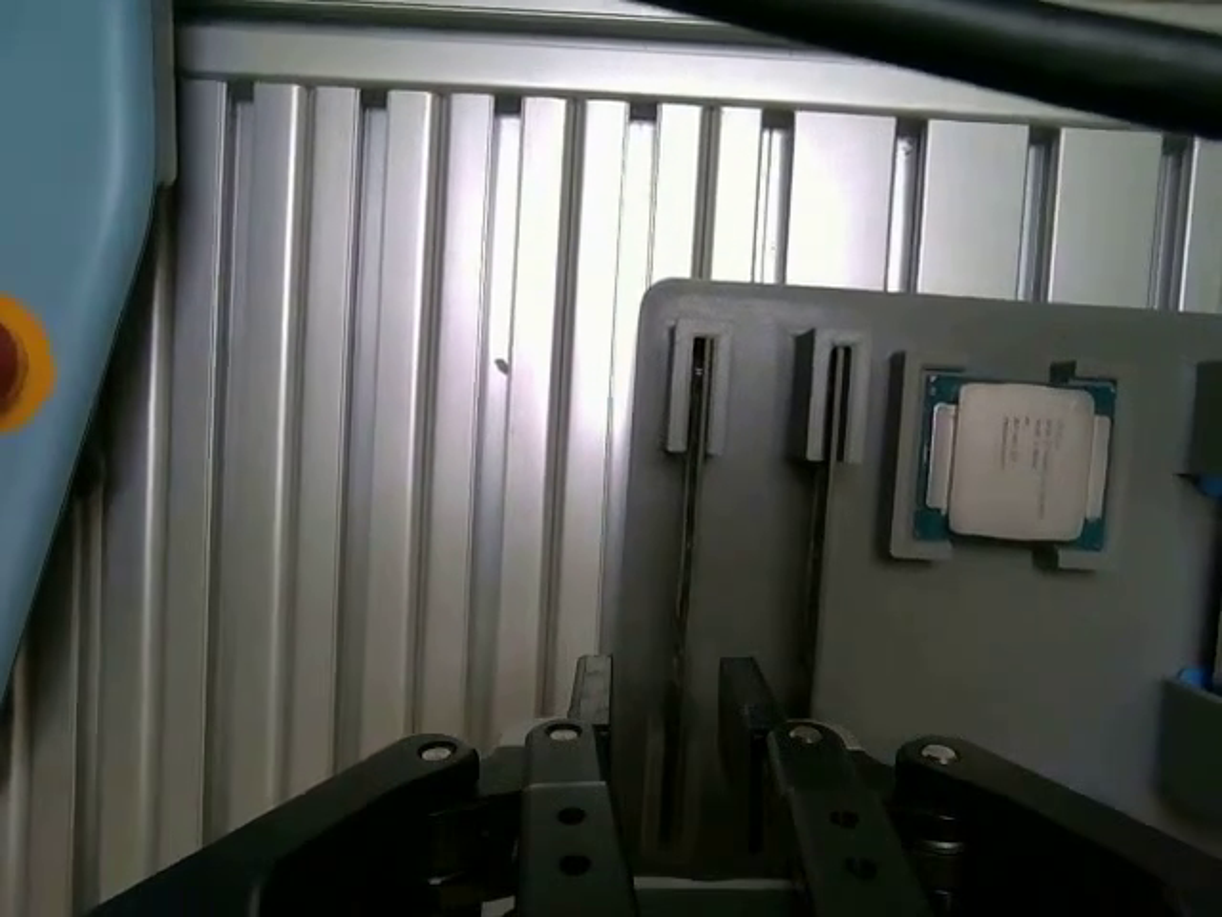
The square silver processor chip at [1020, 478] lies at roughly 20.4 cm from the camera.
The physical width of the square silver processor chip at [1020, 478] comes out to 3.8 cm.
